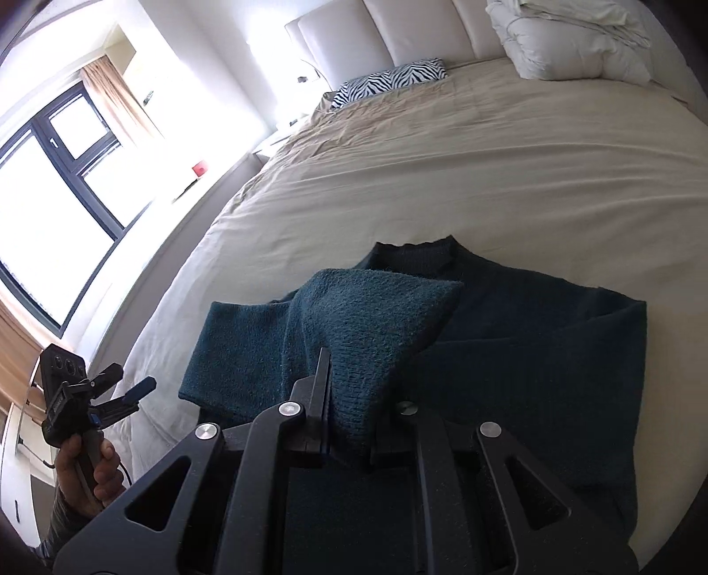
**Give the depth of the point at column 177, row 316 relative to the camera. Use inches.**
20.8 inches.

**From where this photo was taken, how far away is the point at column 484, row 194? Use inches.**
14.3 inches.

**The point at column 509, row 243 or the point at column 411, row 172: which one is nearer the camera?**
The point at column 509, row 243.

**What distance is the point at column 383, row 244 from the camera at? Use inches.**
14.2 inches.

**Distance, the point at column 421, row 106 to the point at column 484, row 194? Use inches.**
26.6 inches.

